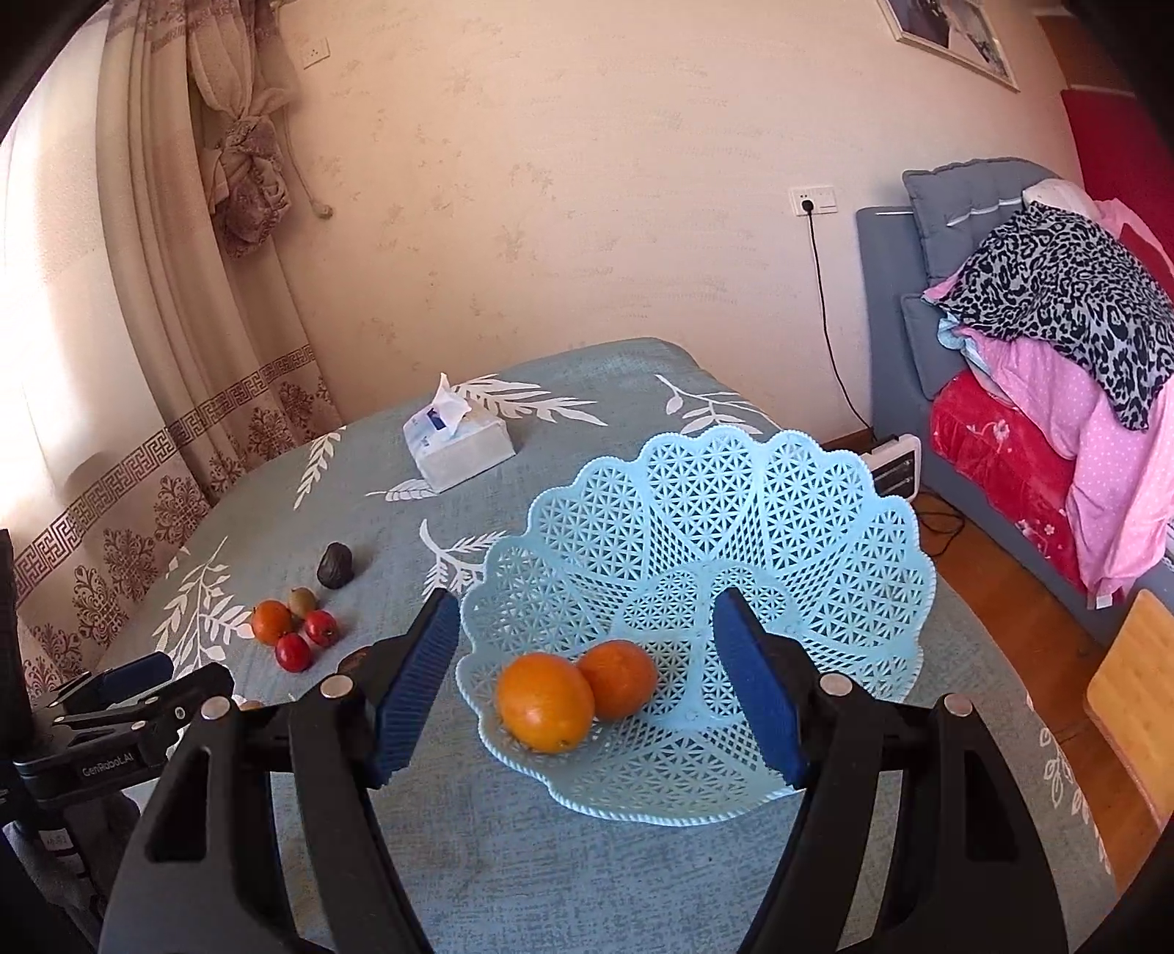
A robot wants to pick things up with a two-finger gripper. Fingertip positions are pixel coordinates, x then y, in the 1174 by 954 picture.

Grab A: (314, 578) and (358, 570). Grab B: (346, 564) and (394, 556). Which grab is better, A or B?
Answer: A

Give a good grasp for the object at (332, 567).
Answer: [[314, 570], [362, 572]]

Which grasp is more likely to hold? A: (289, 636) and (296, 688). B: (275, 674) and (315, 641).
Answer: A

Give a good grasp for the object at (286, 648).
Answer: [[276, 663], [315, 652]]

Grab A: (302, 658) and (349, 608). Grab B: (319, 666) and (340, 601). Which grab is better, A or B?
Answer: B

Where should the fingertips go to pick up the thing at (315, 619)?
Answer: [[317, 654], [332, 613]]

